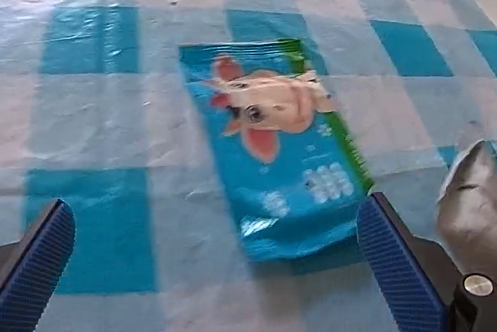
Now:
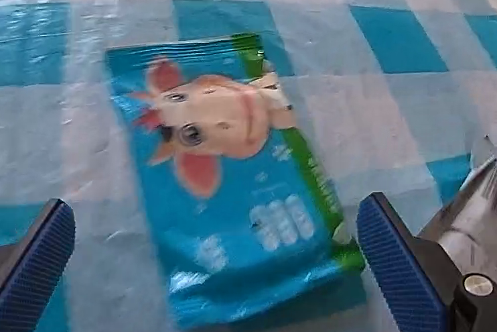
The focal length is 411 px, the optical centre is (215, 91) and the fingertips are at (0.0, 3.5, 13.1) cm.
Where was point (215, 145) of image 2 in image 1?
[273, 122]
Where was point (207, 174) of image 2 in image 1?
[268, 144]
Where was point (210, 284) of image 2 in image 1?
[275, 229]
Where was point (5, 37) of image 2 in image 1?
[82, 33]
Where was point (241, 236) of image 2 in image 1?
[298, 191]
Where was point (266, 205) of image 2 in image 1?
[315, 169]
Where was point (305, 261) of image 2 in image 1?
[348, 212]
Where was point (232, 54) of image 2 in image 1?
[280, 55]
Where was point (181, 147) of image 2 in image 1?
[247, 123]
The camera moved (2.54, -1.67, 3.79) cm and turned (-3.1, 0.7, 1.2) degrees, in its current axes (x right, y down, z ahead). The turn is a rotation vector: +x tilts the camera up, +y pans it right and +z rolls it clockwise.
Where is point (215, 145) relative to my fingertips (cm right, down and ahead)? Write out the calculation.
In image 1: (273, 122)
Lens distortion: small
Corrected for the turn = (273, 122) rotated by (3.1, -0.7, -1.2) degrees = (268, 99)
Disparity in x = 268 − 215 = 53 px
Pixels from centre = 268 − 215 = 53 px
Depth = (focal length × move right − pixels from centre × move ahead) ÷ disparity = (411 × 2.54 − 53 × 3.79) ÷ 53 = (1043.94 − 200.87) ÷ 53 = 843.07 ÷ 53 = 15.9 cm
Right of the camera = (x − centre x) × depth ÷ focal length = (215 − 215) × 15.9 ÷ 411 = 0.0 cm
Down from the camera = (y − centre y) × depth ÷ focal length = (145 − 91) × 15.9 ÷ 411 = 2.1 cm
Offset = (right, down, depth) − fingertips = (0.0, 2.1, 15.9) − (0.0, 3.5, 13.1) = (0.0, -1.4, 2.8) cm
Between the fingers? no
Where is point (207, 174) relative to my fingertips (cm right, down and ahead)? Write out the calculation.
In image 1: (268, 144)
Lens distortion: small
Corrected for the turn = (268, 144) rotated by (3.1, -0.7, -1.2) degrees = (263, 120)
Disparity in x = 263 − 207 = 56 px
Pixels from centre = 263 − 215 = 48 px
Depth = (focal length × move right − pixels from centre × move ahead) ÷ disparity = (411 × 2.54 − 48 × 3.79) ÷ 56 = (1043.94 − 181.92) ÷ 56 = 862.02 ÷ 56 = 15.4 cm
Right of the camera = (x − centre x) × depth ÷ focal length = (207 − 215) × 15.4 ÷ 411 = -0.3 cm
Down from the camera = (y − centre y) × depth ÷ focal length = (174 − 91) × 15.4 ÷ 411 = 3.1 cm
Offset = (right, down, depth) − fingertips = (-0.3, 3.1, 15.4) − (0.0, 3.5, 13.1) = (-0.3, -0.4, 2.3) cm
Between the fingers? no
